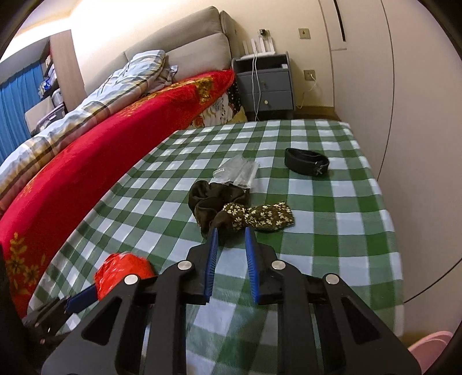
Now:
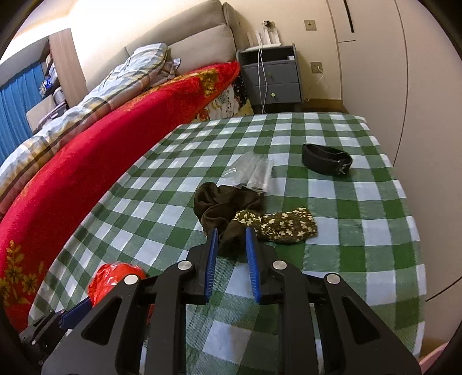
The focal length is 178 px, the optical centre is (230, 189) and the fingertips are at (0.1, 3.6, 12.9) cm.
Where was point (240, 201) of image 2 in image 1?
[228, 195]
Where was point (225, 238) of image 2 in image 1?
[213, 224]
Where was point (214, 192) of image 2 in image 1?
[206, 188]
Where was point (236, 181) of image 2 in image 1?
[224, 179]
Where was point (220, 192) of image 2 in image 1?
[210, 188]
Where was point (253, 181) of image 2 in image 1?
[239, 179]
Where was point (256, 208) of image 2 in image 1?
[241, 202]
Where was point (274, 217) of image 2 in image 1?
[256, 209]
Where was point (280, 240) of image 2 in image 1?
[260, 227]
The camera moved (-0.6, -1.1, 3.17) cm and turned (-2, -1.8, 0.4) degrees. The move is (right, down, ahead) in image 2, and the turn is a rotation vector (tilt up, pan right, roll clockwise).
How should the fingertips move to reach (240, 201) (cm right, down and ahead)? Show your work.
In image 1: (228, 195)
Lens distortion: small
With the camera's turn undone = (228, 195) rotated by (2, 1.8, -0.4) degrees = (234, 189)
Shift in y = 189 - 201 = -12 px
Pixels from centre = 189 - 189 = 0 px
Depth = (focal length * move down - pixels from centre * move ahead) / shift = (178 * (-1.1) - 0 * 3.17) / (-12) = (-195.8 - 0) / (-12) = -195.8 / (-12) = 16.3 cm
Right of the camera = (x - centre x) * depth / focal length = (240 - 230) * 16.3 / 178 = 0.9 cm
Down from the camera = (y - centre y) * depth / focal length = (201 - 189) * 16.3 / 178 = 1.1 cm
Offset = (right, down, depth) - fingertips = (0.9, 1.1, 16.3) - (0.1, 3.6, 12.9) = (0.8, -2.5, 3.4) cm
Would the fingertips close on that exact spot? no
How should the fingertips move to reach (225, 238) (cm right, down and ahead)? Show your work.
In image 1: (213, 224)
Lens distortion: small
With the camera's turn undone = (213, 224) rotated by (2, 1.8, -0.4) degrees = (219, 218)
Shift in y = 218 - 238 = -20 px
Pixels from centre = 218 - 189 = 29 px
Depth = (focal length * move down - pixels from centre * move ahead) / shift = (178 * (-1.1) - 29 * 3.17) / (-20) = (-195.8 - 91.93) / (-20) = -287.73 / (-20) = 14.4 cm
Right of the camera = (x - centre x) * depth / focal length = (225 - 230) * 14.4 / 178 = -0.4 cm
Down from the camera = (y - centre y) * depth / focal length = (238 - 189) * 14.4 / 178 = 4.0 cm
Offset = (right, down, depth) - fingertips = (-0.4, 4.0, 14.4) - (0.1, 3.6, 12.9) = (-0.5, 0.4, 1.5) cm
Would the fingertips close on that exact spot? maybe
